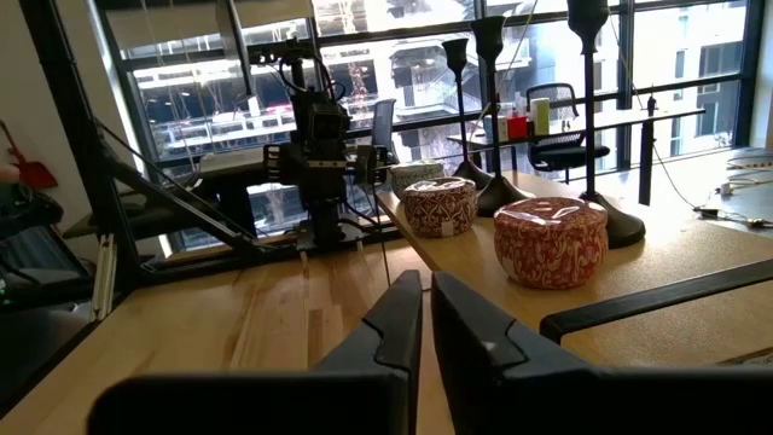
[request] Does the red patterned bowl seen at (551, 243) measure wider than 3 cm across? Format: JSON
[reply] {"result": true}
